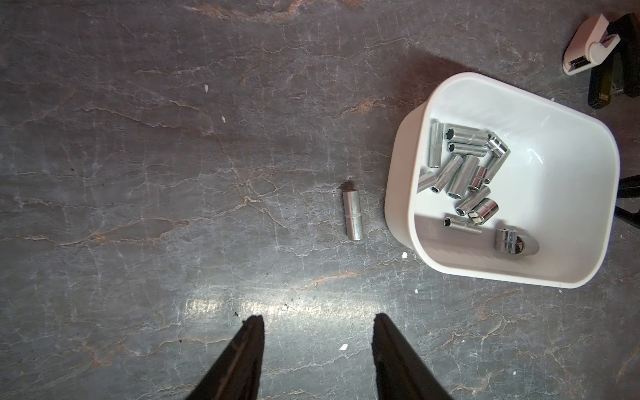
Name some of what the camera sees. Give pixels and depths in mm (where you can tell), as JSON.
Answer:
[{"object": "box wall", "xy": [399, 194]}, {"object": "lone socket", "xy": [352, 215], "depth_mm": 228}]

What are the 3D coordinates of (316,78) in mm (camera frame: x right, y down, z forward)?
(-1, -114, 228)

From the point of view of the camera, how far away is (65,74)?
182 millimetres

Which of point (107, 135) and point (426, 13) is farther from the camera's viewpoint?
point (426, 13)

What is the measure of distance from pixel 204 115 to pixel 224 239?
0.110m

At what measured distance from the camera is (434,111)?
0.249 meters

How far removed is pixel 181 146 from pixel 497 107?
1.023ft

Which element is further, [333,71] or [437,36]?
[437,36]

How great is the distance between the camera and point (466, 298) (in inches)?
10.97

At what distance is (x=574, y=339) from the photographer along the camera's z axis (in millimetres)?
326

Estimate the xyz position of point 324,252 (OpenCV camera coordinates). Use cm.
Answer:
(0.7, 5.3, 23.5)

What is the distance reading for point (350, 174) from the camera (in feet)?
0.785

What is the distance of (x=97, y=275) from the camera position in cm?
19.1

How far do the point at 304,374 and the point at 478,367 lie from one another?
0.229 metres

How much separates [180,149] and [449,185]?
0.288m

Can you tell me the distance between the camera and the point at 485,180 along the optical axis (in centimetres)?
27.3

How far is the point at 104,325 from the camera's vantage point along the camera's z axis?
7.63 inches
